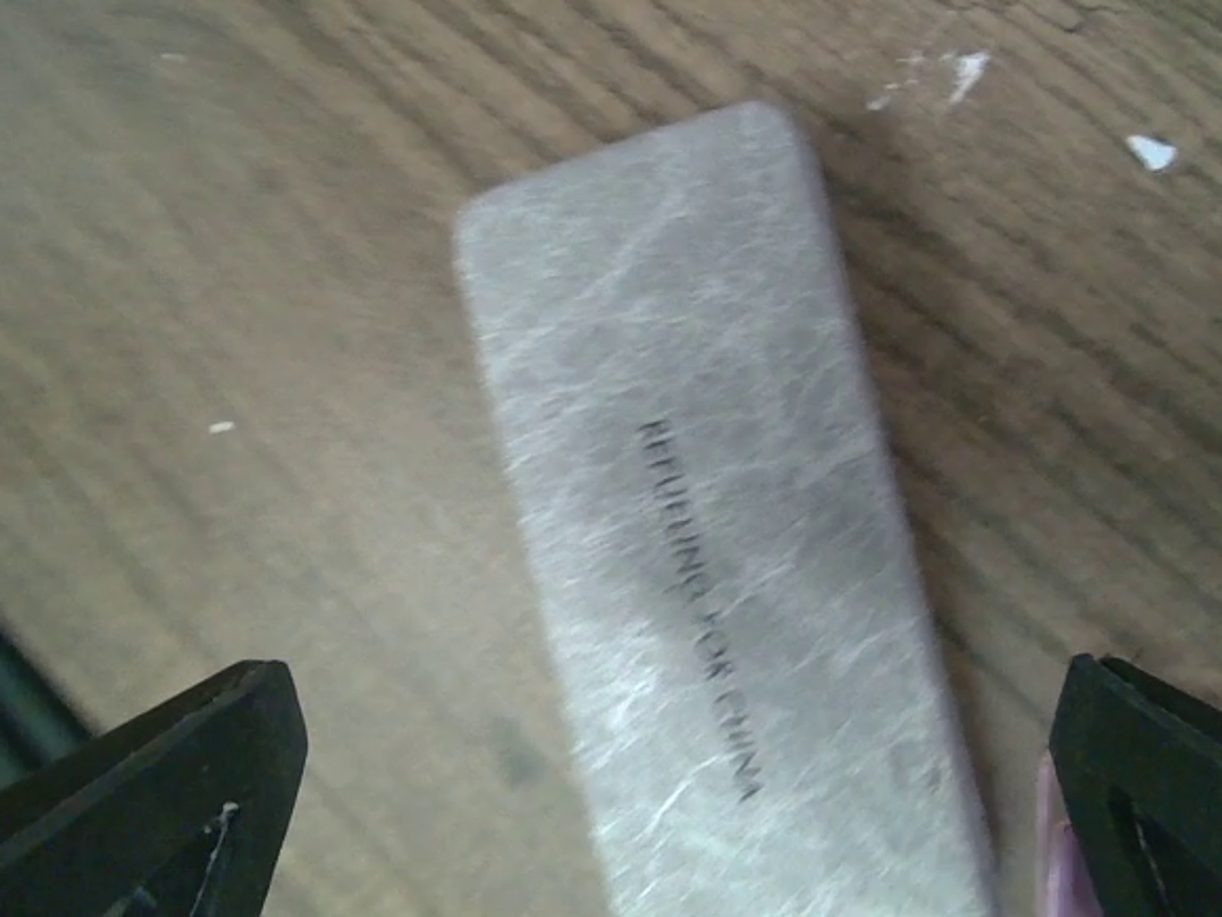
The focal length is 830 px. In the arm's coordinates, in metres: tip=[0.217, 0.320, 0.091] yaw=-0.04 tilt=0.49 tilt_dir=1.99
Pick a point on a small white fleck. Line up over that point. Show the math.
Small white fleck: pixel (1157, 157)
Where the gripper would land: (737, 615)
Error right in the image ≈ 0.074 m
Error up in the image ≈ 0.082 m
Image right, in the arm's axes = (cos(yaw), sin(yaw)) = (cos(-0.04), sin(-0.04)) = (0.999, -0.040)
Image up, in the arm's axes = (-sin(yaw), cos(yaw)) = (0.040, 0.999)
Move = error right · image right + error up · image up = 0.074 · (0.999, -0.040) + 0.082 · (0.040, 0.999) = (0.077, 0.079) m
Goal = tip + move = (0.217, 0.320) + (0.077, 0.079) = (0.294, 0.399) m
Distance to move = √(0.077² + 0.079²) = 0.110 m
Lined up before moving (within 0.02 m)? 0.110 ≥ 0.02, so no
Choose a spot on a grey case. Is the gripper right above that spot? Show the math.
Grey case: pixel (767, 749)
Where the gripper would land: (737, 615)
Error right in the image ≈ 0.006 m
Error up in the image ≈ -0.023 m
Image right, in the arm's axes = (cos(yaw), sin(yaw)) = (cos(-0.04), sin(-0.04)) = (0.999, -0.040)
Image up, in the arm's axes = (-sin(yaw), cos(yaw)) = (0.040, 0.999)
Move = error right · image right + error up · image up = 0.006 · (0.999, -0.040) + (-0.023) · (0.040, 0.999) = (0.005, -0.023) m
Goal = tip + move = (0.217, 0.320) + (0.005, -0.023) = (0.222, 0.297) m
Distance to move = √(0.005² + (-0.023)²) = 0.024 m
Lined up (within 0.02 m)? 0.024 ≥ 0.02, so no
